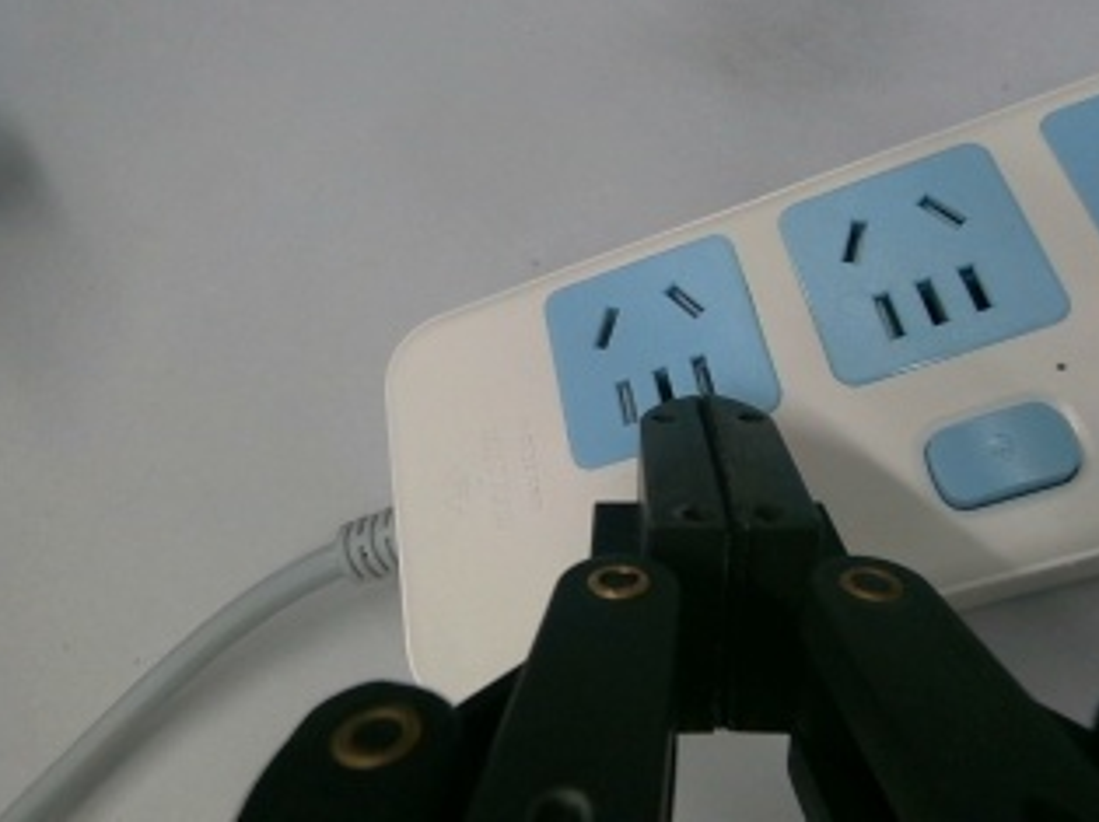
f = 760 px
How long does the blue switch seen at column 1002, row 456 measure from end to end?
=> 0.018 meters
how wide would u say the blue switch seen at column 1002, row 456 is
=> 0.011 meters
If I'm looking through this camera, how far away is the blue switch seen at column 1002, row 456?
=> 0.101 meters
